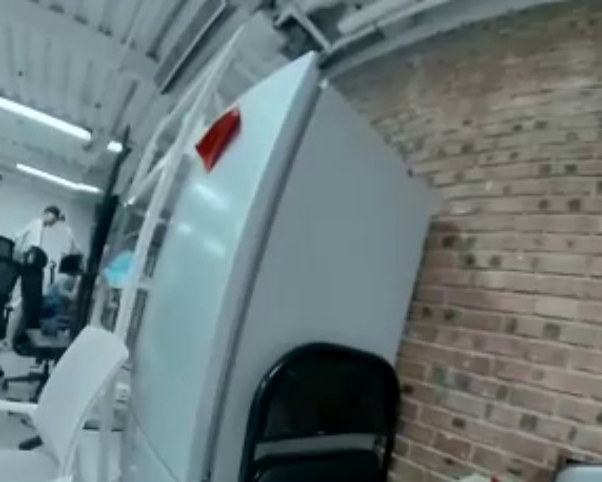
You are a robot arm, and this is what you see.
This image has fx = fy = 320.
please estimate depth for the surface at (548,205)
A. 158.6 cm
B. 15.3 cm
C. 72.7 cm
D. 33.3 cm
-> C
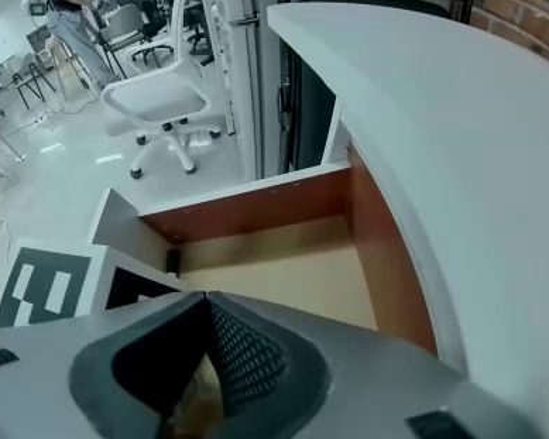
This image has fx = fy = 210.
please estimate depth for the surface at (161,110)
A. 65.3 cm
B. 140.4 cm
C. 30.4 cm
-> A
